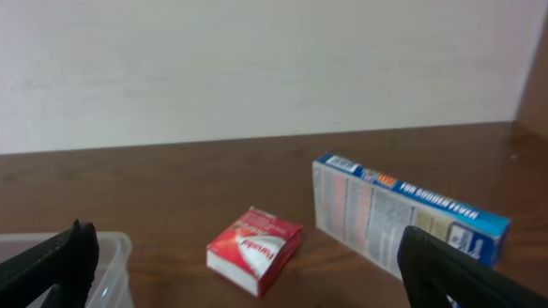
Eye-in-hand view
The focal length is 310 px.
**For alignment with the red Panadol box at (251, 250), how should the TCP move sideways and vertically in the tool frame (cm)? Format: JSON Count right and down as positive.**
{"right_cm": 0.3, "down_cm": 15.9}

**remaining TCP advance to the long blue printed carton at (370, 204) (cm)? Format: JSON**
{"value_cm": 17.2}

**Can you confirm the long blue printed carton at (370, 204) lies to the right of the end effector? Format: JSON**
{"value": true}

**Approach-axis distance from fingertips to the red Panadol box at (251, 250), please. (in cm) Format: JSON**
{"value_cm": 16.0}

